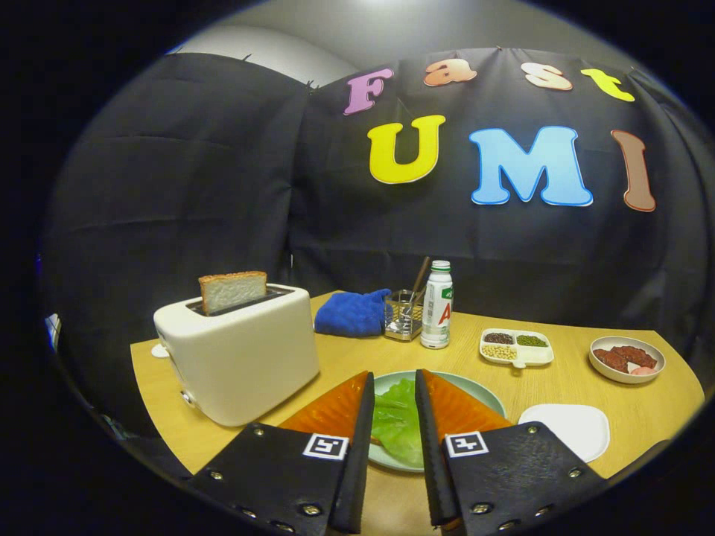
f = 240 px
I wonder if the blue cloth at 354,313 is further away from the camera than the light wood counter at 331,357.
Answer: yes
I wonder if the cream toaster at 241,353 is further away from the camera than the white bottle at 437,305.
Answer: no
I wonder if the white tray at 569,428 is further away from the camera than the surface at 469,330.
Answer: no
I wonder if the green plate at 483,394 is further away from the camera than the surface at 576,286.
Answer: no
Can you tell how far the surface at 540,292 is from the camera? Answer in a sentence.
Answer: The surface at 540,292 has a depth from the camera of 540 millimetres.
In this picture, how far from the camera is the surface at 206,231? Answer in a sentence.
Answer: Measured from the camera, the surface at 206,231 is 843 millimetres away.
